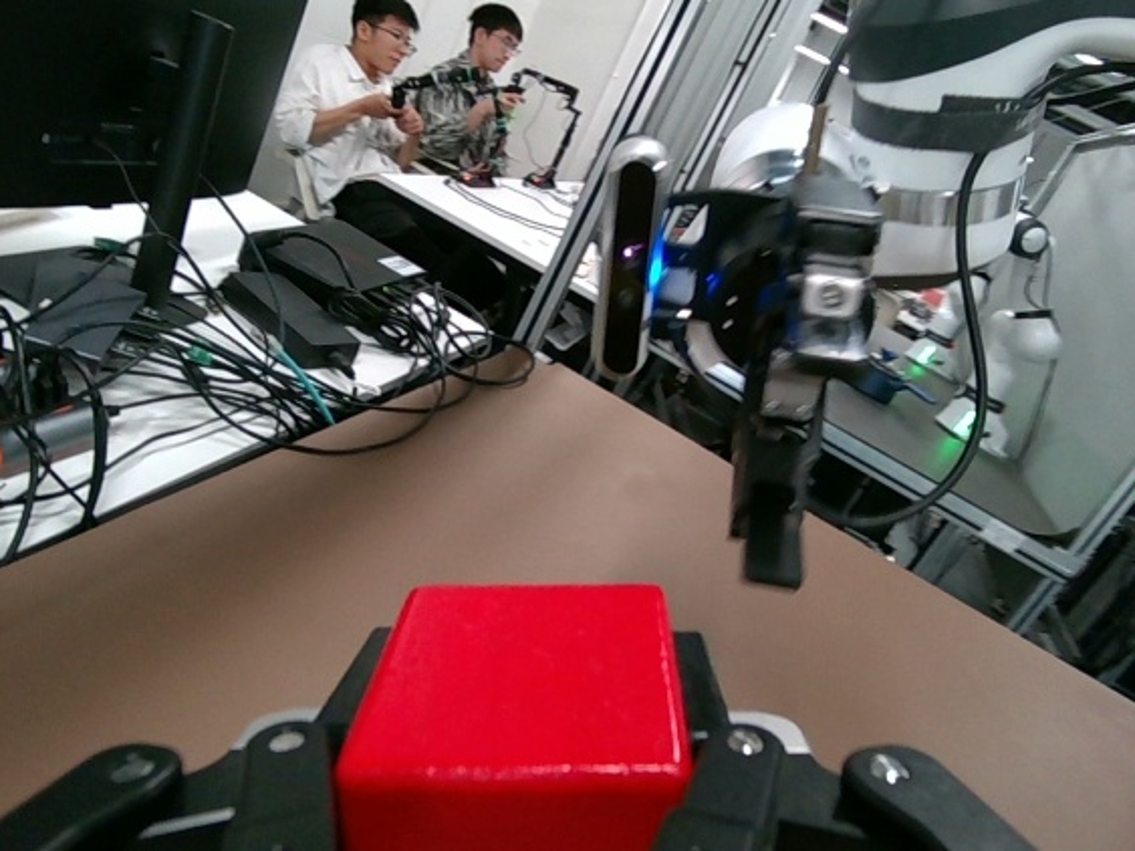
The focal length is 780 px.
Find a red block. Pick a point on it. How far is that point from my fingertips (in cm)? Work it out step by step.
Where the fingertips would meet: at (536, 671), depth ≈ 16.4 cm
Red block: at (523, 714), depth ≈ 11.0 cm
Ahead = object depth - fingertip depth = 11.0 - 16.4 = -5.4 cm
Right of the fingertips ≈ 0.1 cm
Down from the fingertips ≈ -1.4 cm
Total distance = √(ahead² + right² + down²) = √((-5.4)² + 0.1² + (-1.4)²) = 5.6 cm
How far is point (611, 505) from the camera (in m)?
0.981
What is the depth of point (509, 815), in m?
0.101
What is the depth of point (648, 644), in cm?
12.7
